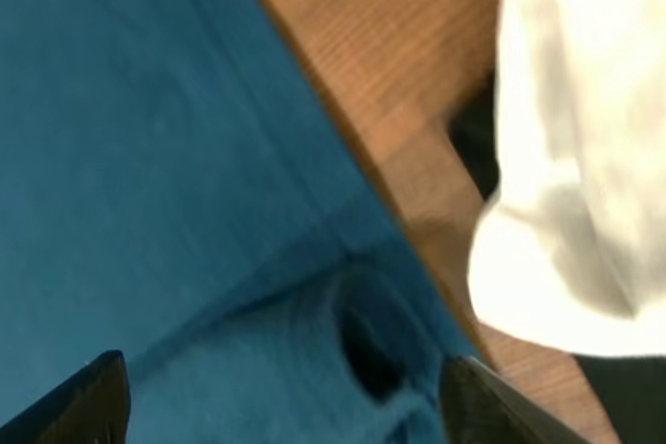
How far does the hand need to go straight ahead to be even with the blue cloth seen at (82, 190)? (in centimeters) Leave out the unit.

12.1

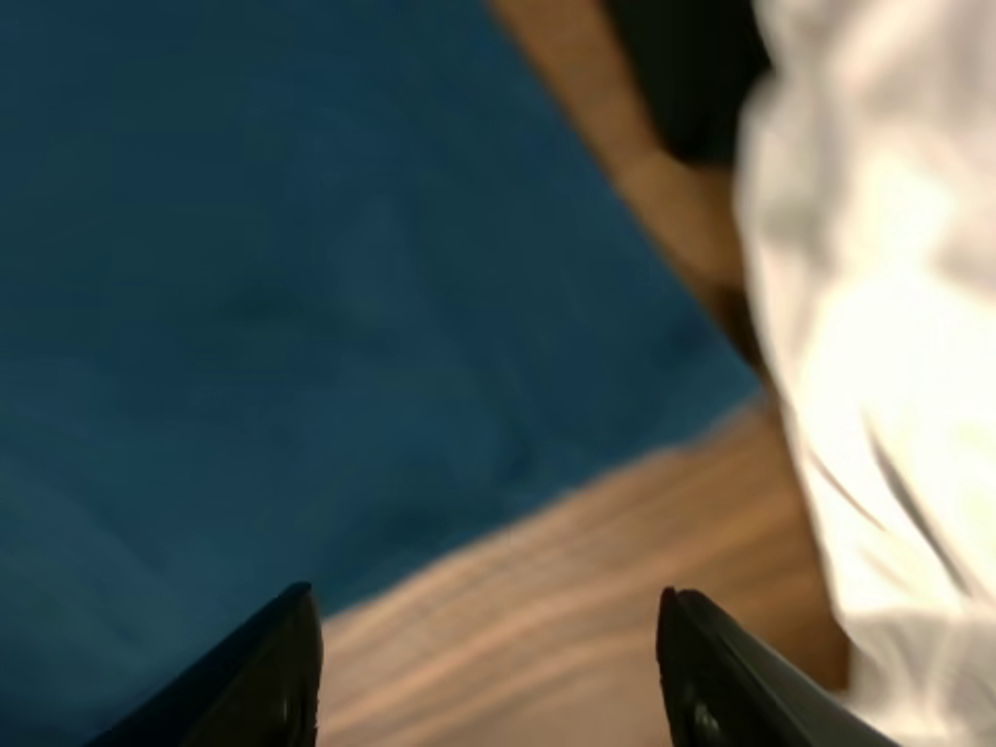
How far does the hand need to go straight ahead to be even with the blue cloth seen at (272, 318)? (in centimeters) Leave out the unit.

11.5

